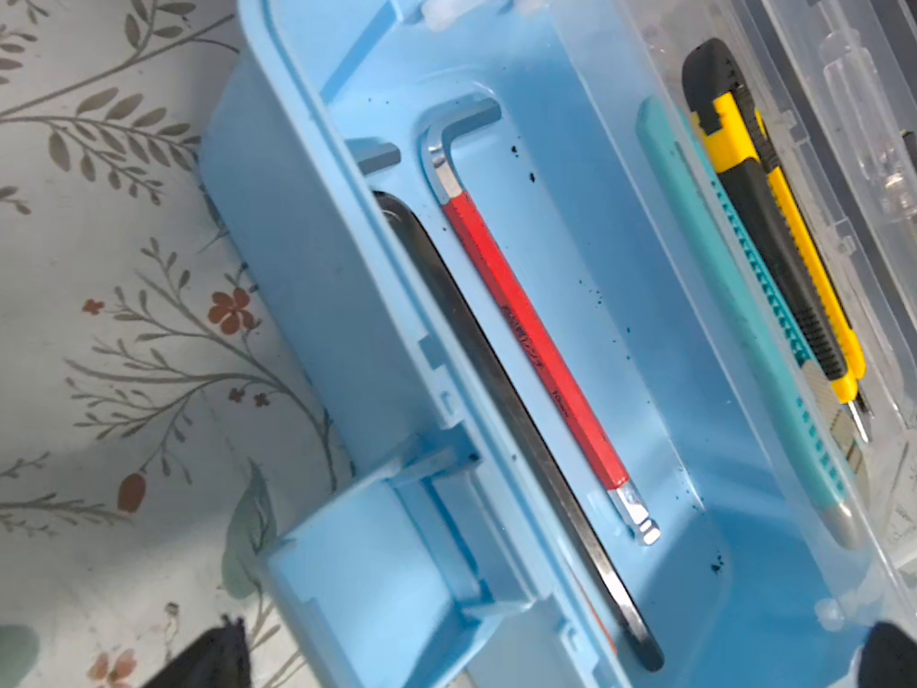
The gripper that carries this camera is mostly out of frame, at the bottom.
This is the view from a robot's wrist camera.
approach-axis distance from fingertips to the red hex key near (537, 337): 16 cm
